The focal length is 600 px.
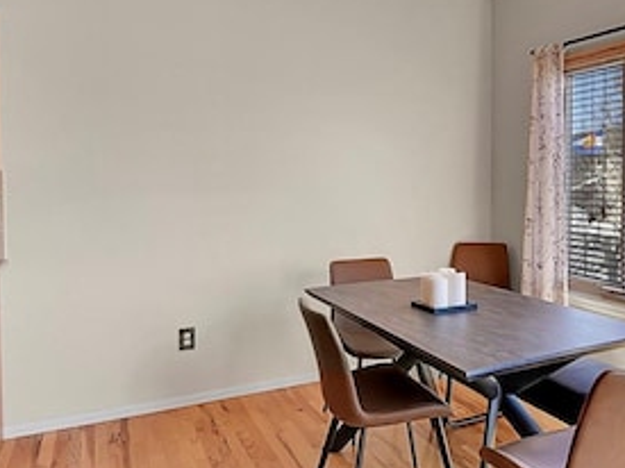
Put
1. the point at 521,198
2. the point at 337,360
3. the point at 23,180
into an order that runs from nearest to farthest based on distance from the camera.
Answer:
the point at 337,360 < the point at 23,180 < the point at 521,198

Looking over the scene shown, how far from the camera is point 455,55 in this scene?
13.1ft

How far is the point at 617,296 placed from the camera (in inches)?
123

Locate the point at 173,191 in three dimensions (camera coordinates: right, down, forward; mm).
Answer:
(-722, -244, 3489)

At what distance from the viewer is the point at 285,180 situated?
3.68 m

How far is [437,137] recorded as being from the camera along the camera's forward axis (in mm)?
4003

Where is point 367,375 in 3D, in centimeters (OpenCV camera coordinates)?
(24, 57, 246)

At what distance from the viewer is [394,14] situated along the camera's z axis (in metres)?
3.81

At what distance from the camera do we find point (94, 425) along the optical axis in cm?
340

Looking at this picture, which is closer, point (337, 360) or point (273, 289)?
point (337, 360)

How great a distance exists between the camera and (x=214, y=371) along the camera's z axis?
364cm

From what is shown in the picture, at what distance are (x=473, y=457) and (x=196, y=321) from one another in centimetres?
172

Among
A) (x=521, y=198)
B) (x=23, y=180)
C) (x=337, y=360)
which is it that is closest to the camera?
(x=337, y=360)

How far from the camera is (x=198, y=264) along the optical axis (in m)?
3.57

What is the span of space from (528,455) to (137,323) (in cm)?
237

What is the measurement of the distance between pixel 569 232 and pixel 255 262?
192 cm

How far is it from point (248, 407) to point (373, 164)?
1.63 metres

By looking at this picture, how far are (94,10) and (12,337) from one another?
5.52 ft

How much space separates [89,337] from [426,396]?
195 cm

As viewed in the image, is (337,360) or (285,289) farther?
(285,289)

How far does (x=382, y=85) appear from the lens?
384cm

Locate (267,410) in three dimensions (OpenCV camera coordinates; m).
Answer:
(-0.21, 0.96, 3.46)
